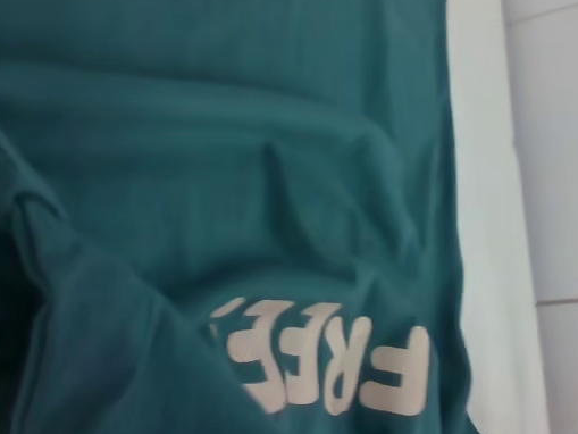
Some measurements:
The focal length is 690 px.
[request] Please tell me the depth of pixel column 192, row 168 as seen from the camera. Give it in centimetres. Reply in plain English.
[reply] Pixel column 192, row 168 appears at a camera distance of 26.9 cm.
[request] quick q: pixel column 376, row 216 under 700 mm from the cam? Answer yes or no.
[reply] yes
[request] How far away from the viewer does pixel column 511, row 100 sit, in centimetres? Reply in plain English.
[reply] Pixel column 511, row 100 sits 95.4 cm from the camera.
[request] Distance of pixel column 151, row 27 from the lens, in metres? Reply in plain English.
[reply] Looking through the camera, pixel column 151, row 27 is about 0.264 m away.
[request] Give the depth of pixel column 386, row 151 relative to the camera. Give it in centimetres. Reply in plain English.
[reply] The depth of pixel column 386, row 151 is 39.3 cm.
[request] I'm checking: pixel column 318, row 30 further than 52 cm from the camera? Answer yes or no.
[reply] no
